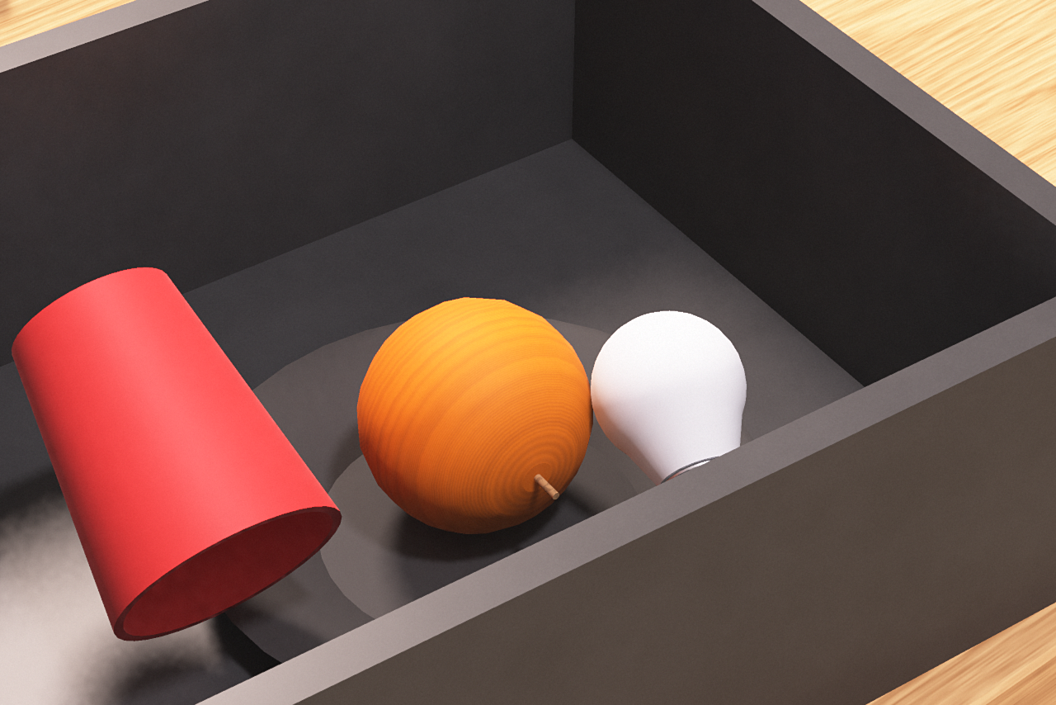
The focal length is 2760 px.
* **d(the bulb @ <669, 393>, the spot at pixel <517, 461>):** 5.1 centimetres
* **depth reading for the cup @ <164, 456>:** 78.7 centimetres
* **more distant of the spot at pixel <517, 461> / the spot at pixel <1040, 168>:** the spot at pixel <1040, 168>
